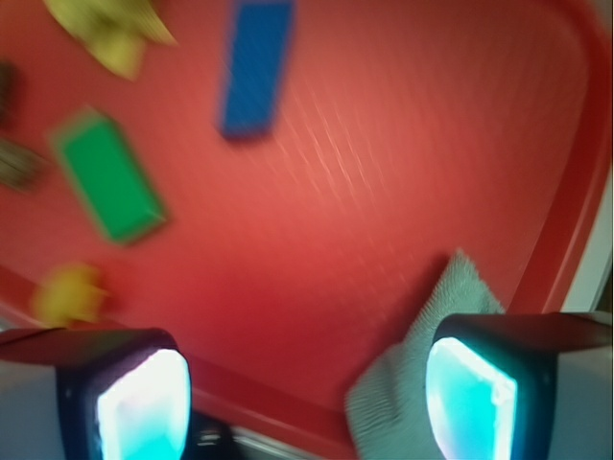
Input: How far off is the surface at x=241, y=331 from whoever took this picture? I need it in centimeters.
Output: 18.5 centimeters.
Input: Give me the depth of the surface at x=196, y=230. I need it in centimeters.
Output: 18.3 centimeters.
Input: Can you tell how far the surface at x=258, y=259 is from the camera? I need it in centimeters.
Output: 18.4 centimeters.
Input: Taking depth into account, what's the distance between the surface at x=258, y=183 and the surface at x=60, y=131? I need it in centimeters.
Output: 12.4 centimeters.
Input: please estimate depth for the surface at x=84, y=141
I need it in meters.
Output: 0.172 meters.
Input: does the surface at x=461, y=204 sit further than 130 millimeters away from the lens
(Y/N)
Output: Y.
